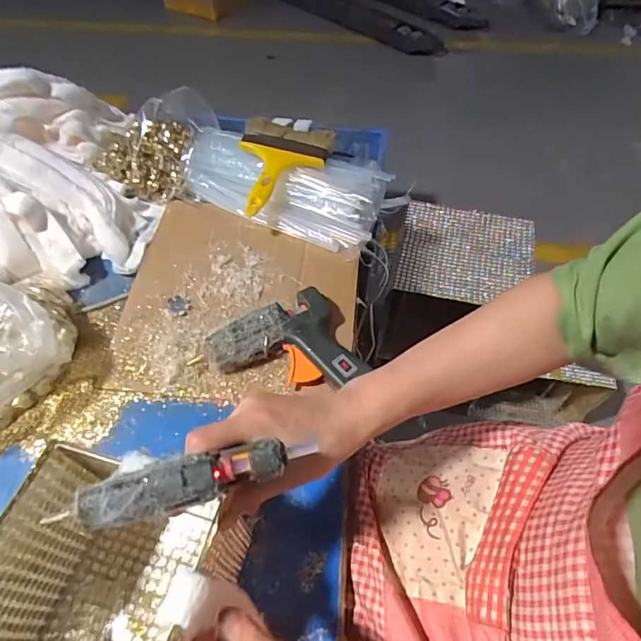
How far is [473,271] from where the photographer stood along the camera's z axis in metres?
1.005

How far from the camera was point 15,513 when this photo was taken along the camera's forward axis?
35.8cm

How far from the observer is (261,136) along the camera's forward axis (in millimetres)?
789

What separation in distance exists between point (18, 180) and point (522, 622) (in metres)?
0.807

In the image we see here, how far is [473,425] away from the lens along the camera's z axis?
1.703 feet

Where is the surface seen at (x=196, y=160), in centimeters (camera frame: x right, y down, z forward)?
(-20.8, -26.9, 79.0)

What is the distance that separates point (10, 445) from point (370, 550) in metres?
0.419

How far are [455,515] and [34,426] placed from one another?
1.563 ft

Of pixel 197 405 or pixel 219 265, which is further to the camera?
pixel 219 265

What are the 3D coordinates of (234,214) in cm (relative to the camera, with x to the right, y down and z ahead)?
(-13.5, -16.7, 73.7)

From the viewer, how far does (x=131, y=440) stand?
53.8cm

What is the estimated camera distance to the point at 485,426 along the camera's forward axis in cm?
51.0

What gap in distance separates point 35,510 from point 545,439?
0.459 m

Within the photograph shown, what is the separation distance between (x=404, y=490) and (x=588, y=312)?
24.7 centimetres

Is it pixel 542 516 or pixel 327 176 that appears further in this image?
pixel 327 176

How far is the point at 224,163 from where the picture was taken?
2.581 ft

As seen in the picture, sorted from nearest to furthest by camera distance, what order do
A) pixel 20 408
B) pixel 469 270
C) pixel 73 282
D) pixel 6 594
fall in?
pixel 6 594, pixel 20 408, pixel 73 282, pixel 469 270

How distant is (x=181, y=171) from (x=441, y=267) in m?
0.558

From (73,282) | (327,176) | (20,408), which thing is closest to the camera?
(20,408)

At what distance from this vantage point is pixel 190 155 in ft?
2.588

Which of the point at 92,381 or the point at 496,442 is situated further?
the point at 92,381

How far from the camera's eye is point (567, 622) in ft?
1.025

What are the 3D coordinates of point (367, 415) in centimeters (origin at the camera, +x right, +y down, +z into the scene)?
(3.6, 7.2, 35.7)
